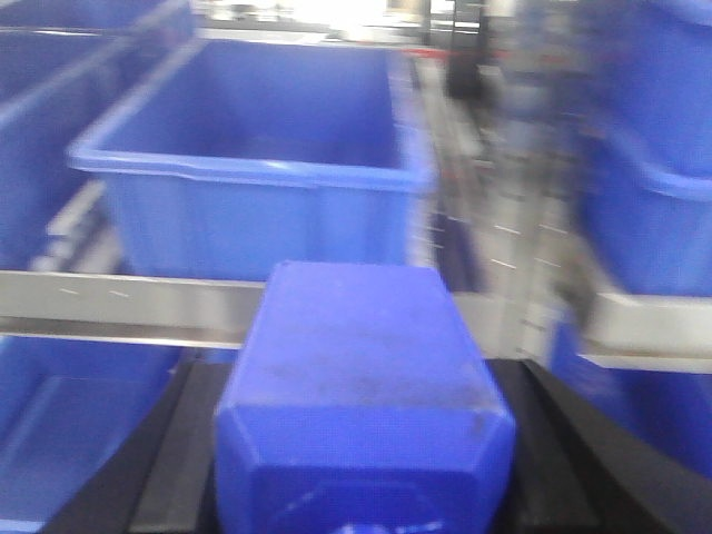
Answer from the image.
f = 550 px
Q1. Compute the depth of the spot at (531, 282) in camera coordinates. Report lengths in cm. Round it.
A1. Somewhere near 71 cm.

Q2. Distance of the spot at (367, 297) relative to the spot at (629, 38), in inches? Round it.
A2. About 25 in, straight-line.

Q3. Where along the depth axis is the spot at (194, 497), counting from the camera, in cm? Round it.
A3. 7 cm or so.

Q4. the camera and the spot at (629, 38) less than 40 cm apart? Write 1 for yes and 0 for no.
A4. 0

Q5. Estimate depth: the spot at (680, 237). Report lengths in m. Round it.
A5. 0.57 m.

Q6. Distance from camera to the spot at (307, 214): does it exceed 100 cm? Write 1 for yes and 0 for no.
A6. 0

